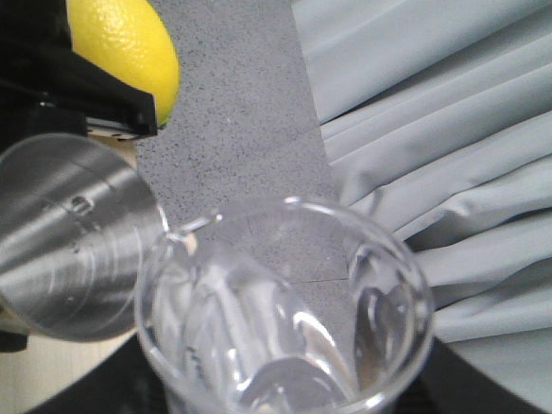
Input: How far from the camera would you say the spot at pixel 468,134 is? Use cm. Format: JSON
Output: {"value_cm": 49.4}
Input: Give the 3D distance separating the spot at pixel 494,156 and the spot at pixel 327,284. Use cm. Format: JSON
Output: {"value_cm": 42.0}
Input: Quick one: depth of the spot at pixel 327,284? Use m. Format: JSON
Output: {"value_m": 0.097}
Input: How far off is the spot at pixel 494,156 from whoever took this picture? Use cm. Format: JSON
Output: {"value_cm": 45.7}
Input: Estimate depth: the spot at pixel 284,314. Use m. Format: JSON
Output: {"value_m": 0.113}
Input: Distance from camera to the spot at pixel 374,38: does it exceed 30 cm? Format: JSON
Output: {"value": true}
